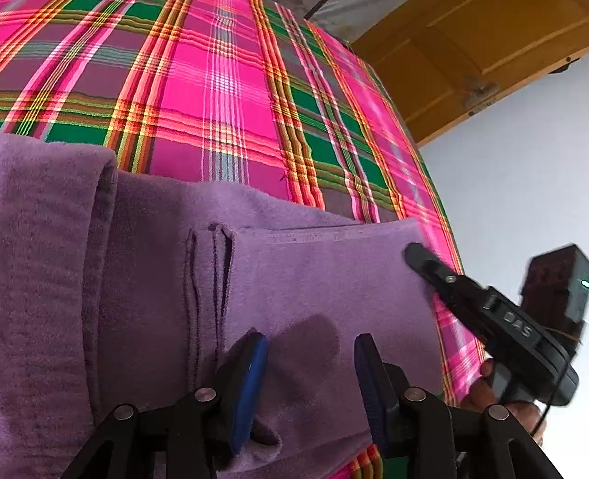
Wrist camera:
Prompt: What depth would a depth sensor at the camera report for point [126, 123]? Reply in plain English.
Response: 13.7 cm, roughly.

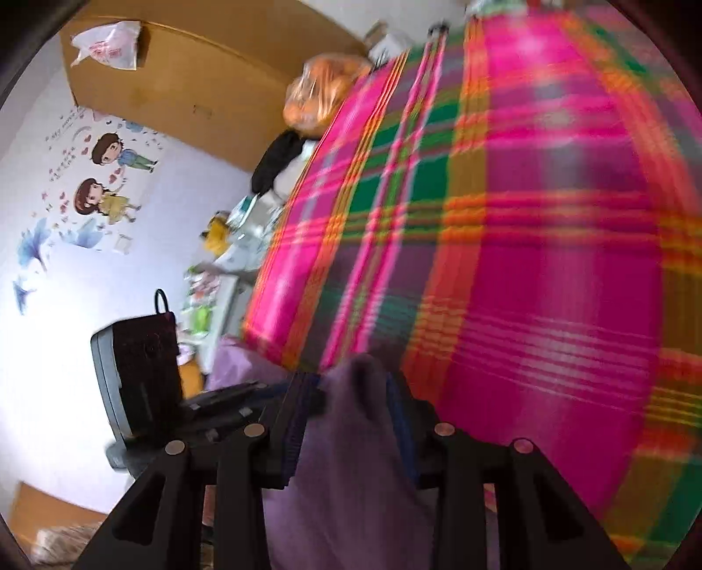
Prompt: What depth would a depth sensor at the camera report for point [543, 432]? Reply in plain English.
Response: 7.5 cm, roughly.

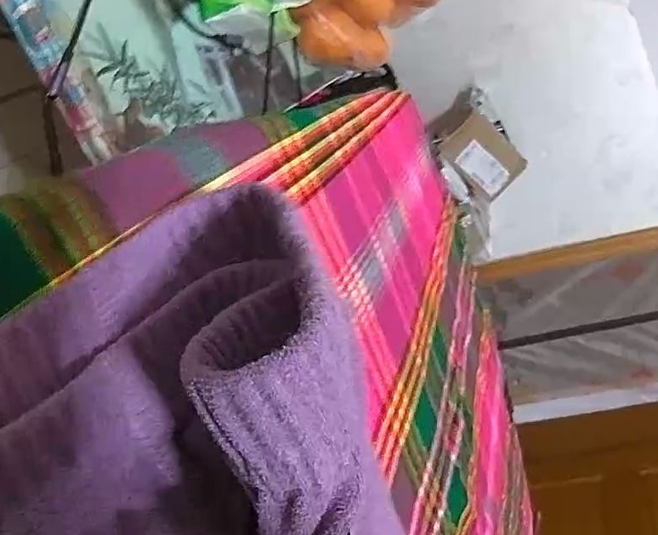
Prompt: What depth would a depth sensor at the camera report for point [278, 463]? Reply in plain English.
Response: 9.8 cm, roughly.

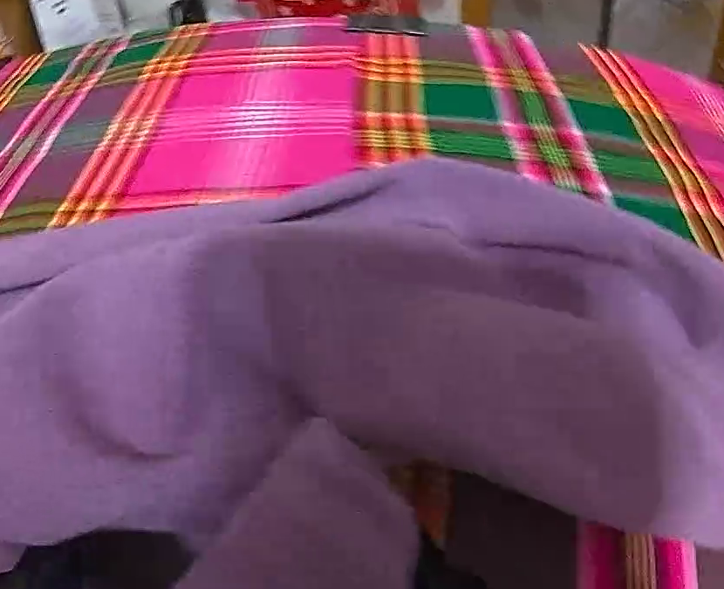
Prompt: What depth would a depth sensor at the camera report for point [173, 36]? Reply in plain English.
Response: 32.7 cm, roughly.

